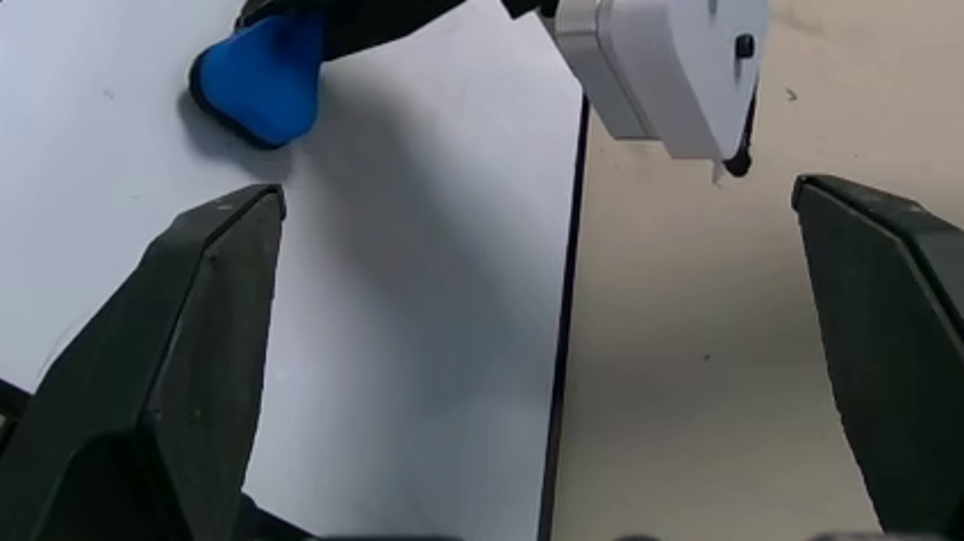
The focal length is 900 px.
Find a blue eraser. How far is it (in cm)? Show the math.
Position in the image: (253, 80)
Edge pixels: (189, 80), (317, 80)
Size in pixels = 317 - 189 = 128 px
Real size ≈ 3.4 cm
Depth = focal length · real size / size in pixels = 900 · 3.4 / 128 = 23.9 cm
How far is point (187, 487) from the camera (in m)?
0.084
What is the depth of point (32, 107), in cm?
20.3
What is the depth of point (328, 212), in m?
0.255
